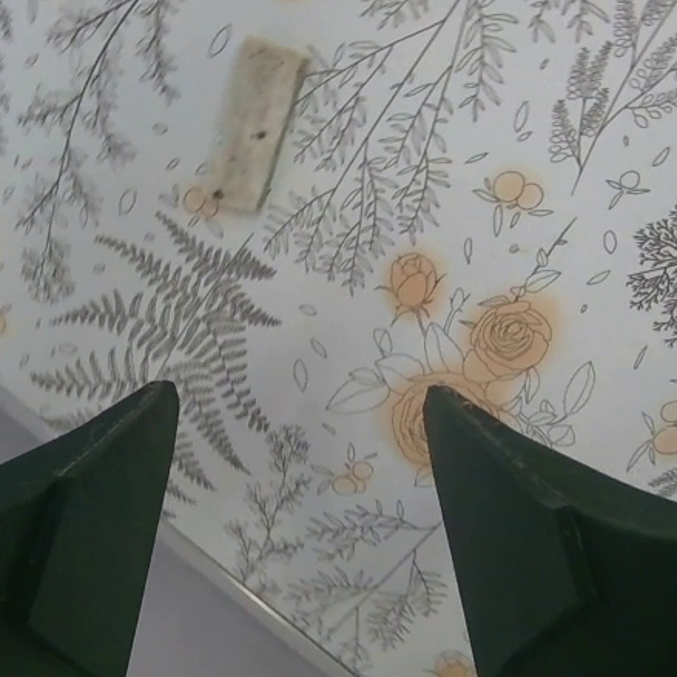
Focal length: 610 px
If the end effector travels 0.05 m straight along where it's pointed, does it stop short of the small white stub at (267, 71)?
Yes
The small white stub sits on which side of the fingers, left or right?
Left
